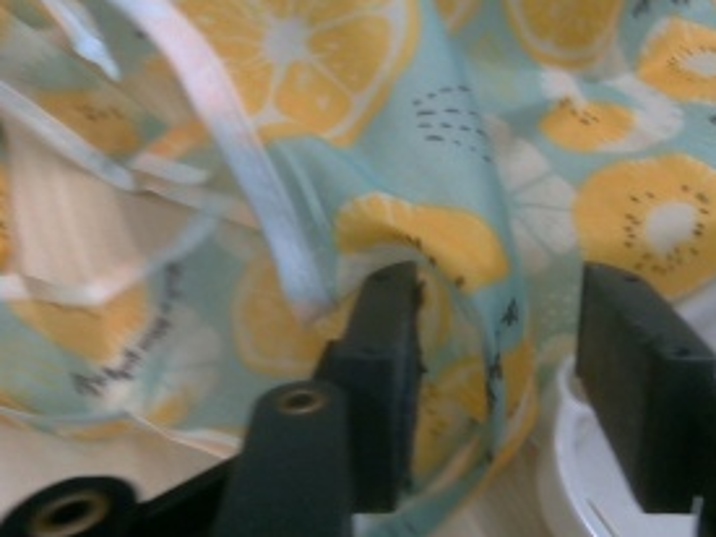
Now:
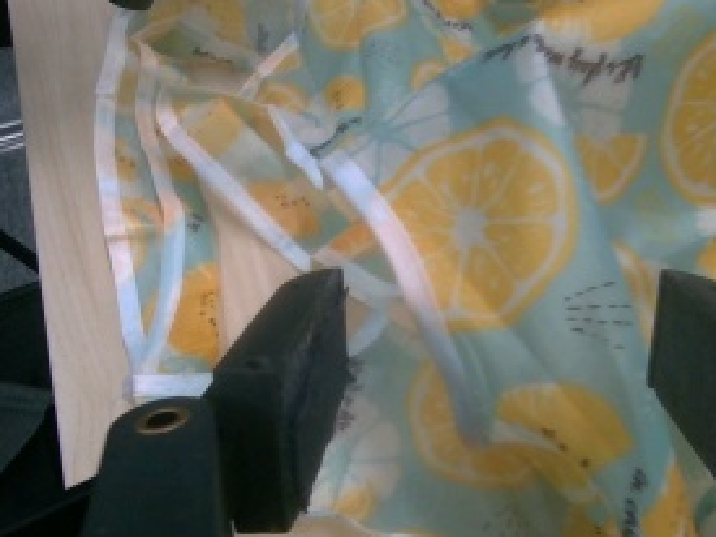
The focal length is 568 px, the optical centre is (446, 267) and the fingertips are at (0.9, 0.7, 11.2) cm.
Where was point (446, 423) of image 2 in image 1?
[268, 318]
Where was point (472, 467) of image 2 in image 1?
[290, 357]
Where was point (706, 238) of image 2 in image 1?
[550, 101]
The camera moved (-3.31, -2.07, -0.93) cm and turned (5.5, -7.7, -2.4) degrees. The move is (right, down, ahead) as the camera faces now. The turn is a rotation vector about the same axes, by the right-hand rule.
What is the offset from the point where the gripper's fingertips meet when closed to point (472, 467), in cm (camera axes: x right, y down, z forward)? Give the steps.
In image 1: (290, 357)
Lens distortion: small
Corrected for the turn = (290, 357) rotated by (-5.5, 7.7, 2.4) degrees = (363, 406)
Parallax in x = 363 - 472 = -109 px
Pixels from centre = 363 - 446 = -83 px
Depth = (focal length * move right - pixels from centre * move ahead) / parallax = (568 * (-3.31) - (-83) * (-0.93)) / (-109) = (-1880.08 - 77.19) / (-109) = -1957.27 / (-109) = 18.0 cm
Right of the camera = (x - centre x) * depth / focal length = (472 - 446) * 18.0 / 568 = 0.8 cm
Down from the camera = (y - centre y) * depth / focal length = (467 - 267) * 18.0 / 568 = 6.3 cm
Offset = (right, down, depth) - fingertips = (0.8, 6.3, 18.0) - (0.9, 0.7, 11.2) = (-0.1, 5.6, 6.8) cm
If I closed now, would that point be between the fingertips? no
